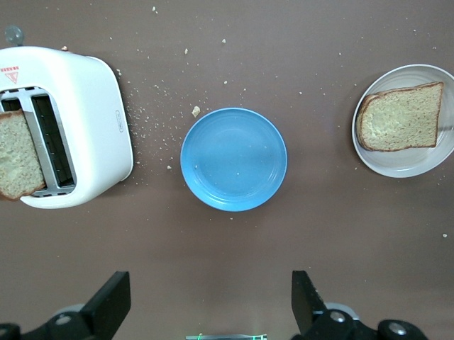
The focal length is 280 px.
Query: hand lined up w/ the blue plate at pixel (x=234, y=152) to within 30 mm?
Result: No
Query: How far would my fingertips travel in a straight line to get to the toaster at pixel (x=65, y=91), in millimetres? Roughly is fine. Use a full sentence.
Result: The straight-line distance between the gripper tips and the toaster is 326 mm.
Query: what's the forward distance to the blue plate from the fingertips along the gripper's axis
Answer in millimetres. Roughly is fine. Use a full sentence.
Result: Ignoring sideways offset, the blue plate is ahead of the fingertips along the approach axis by 368 mm.
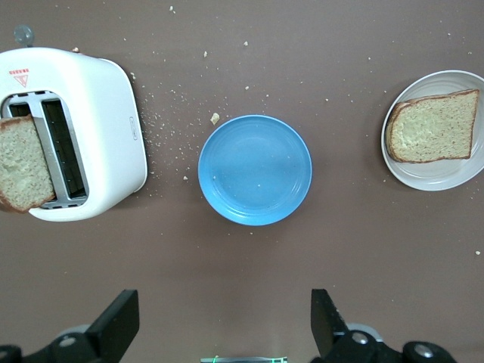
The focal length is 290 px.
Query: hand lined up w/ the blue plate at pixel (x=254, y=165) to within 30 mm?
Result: No
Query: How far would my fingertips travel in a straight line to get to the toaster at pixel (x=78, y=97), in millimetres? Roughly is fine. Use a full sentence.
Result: The straight-line distance between the gripper tips and the toaster is 319 mm.
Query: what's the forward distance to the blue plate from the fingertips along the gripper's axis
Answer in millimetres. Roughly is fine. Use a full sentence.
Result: Ignoring sideways offset, the blue plate is ahead of the fingertips along the approach axis by 369 mm.
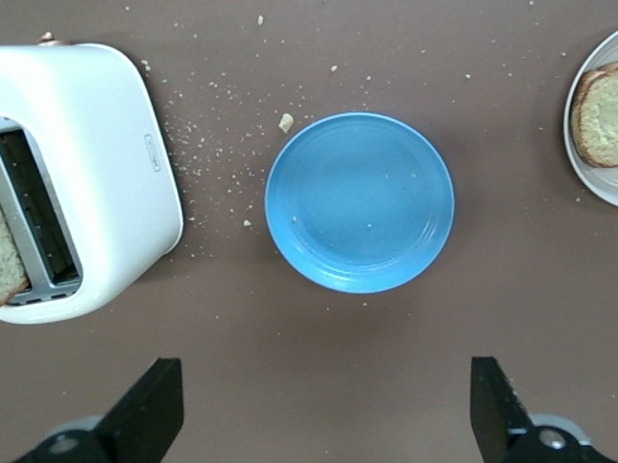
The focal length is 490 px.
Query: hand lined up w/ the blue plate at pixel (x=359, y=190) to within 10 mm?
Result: No
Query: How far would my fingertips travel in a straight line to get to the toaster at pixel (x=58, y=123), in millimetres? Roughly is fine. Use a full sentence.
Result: The straight-line distance between the gripper tips and the toaster is 312 mm.
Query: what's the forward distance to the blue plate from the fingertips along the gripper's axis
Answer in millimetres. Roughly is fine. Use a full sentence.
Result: Ignoring sideways offset, the blue plate is ahead of the fingertips along the approach axis by 367 mm.
